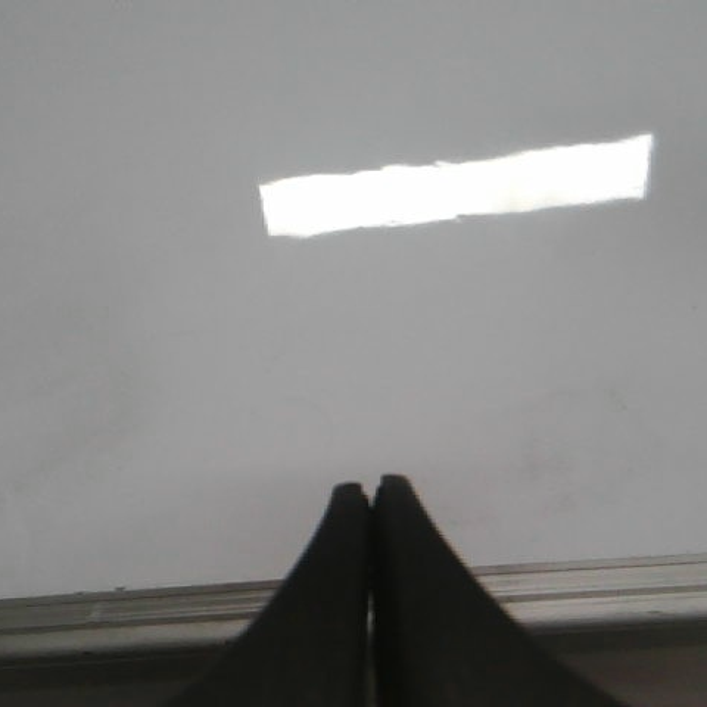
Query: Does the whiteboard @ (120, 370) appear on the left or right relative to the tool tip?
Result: left
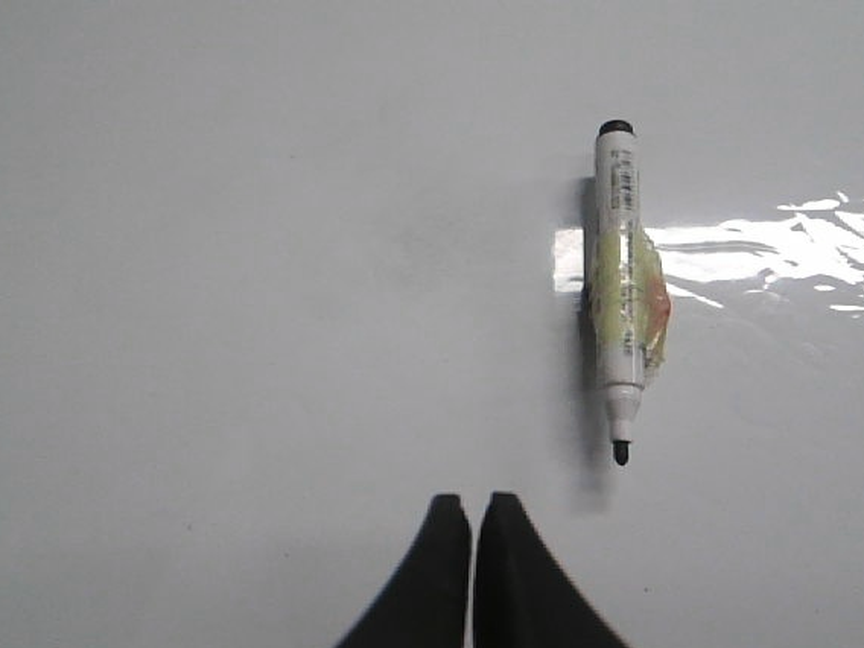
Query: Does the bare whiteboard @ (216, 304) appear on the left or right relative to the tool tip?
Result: left
